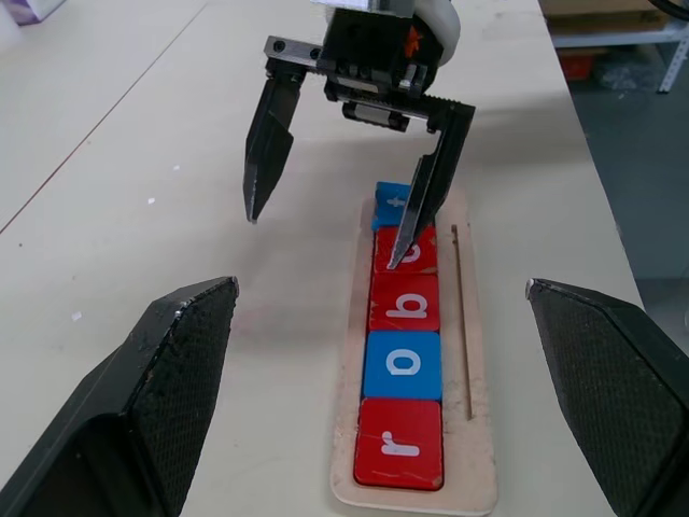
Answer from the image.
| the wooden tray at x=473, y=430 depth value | 15 cm |
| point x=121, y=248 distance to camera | 24 cm |
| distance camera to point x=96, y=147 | 31 cm |
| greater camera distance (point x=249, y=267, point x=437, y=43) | point x=249, y=267 |
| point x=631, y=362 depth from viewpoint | 7 cm |
